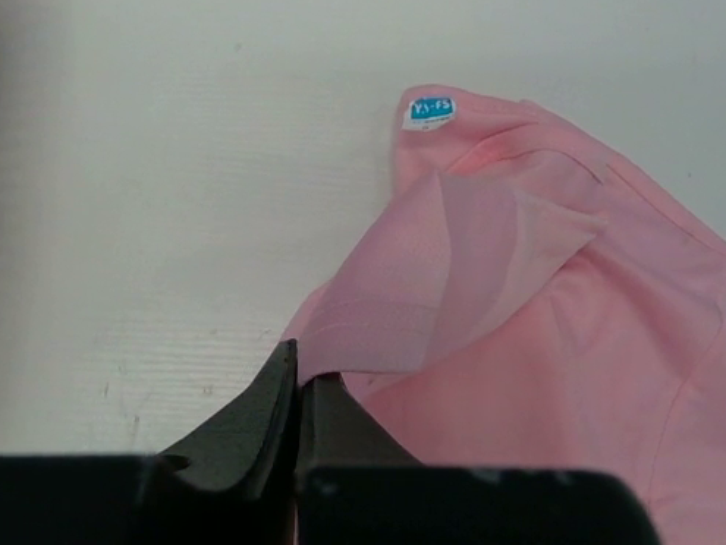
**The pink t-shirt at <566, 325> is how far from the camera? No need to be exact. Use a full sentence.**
The camera is separated from the pink t-shirt at <566, 325> by 29 cm.

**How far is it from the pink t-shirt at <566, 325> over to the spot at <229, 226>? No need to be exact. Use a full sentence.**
The direct distance between the pink t-shirt at <566, 325> and the spot at <229, 226> works out to 18 cm.

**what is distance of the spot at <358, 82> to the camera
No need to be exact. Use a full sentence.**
The camera sees the spot at <358, 82> at a depth of 32 cm.

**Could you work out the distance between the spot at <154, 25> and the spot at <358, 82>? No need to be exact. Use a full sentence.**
The vector from the spot at <154, 25> to the spot at <358, 82> has a length of 12 cm.

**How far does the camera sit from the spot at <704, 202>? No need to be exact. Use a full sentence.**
Relative to the camera, the spot at <704, 202> sits at a depth of 32 cm.

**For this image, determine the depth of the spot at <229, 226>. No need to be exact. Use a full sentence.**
From where the picture was taken, the spot at <229, 226> is about 30 cm away.

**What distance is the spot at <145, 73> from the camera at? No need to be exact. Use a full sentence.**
Along the camera's viewing axis, the spot at <145, 73> is 31 cm out.

